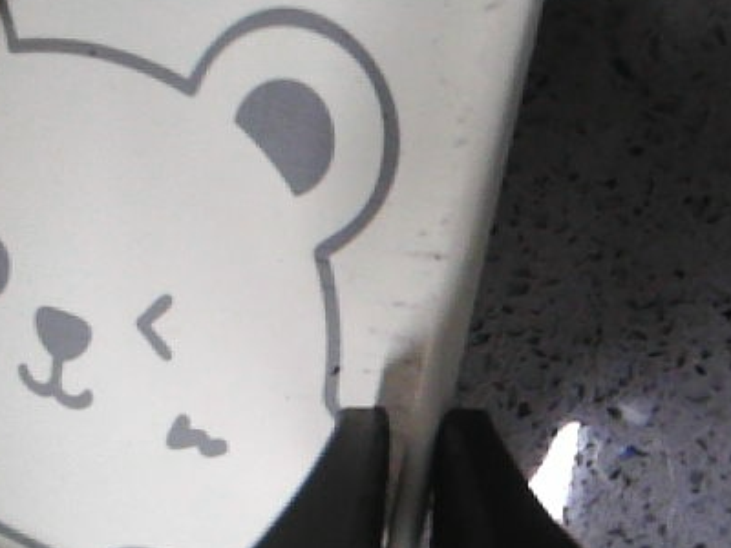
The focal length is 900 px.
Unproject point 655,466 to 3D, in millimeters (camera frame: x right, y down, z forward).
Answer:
(44, 29, 136)

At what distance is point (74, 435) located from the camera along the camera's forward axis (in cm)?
15.5

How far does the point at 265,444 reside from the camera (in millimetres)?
138

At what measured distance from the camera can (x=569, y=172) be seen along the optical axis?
0.13 m

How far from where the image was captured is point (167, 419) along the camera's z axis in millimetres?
146

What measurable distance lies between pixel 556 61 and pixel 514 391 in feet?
0.17

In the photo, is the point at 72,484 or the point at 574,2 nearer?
the point at 574,2

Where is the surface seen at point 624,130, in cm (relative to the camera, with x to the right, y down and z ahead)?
(3.8, -2.1, 12.9)

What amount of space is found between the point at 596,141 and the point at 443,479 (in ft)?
0.19

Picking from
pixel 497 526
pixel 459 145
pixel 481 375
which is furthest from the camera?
pixel 481 375

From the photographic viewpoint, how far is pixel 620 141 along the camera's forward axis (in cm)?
13.0

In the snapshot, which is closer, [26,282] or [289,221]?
[289,221]

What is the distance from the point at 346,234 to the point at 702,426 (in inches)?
2.34

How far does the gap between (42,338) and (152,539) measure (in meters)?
0.04

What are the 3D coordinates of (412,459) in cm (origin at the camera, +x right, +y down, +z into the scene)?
(0.6, 2.4, 11.6)

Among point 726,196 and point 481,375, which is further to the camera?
point 481,375

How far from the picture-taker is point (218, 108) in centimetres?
13.6

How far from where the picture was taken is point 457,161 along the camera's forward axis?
12.2 cm

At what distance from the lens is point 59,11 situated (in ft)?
0.48

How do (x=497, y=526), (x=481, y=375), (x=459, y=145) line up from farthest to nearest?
(x=481, y=375), (x=459, y=145), (x=497, y=526)

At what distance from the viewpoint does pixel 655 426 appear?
5.32 inches

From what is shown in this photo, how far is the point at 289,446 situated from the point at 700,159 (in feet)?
0.24

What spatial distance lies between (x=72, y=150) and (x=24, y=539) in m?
0.07
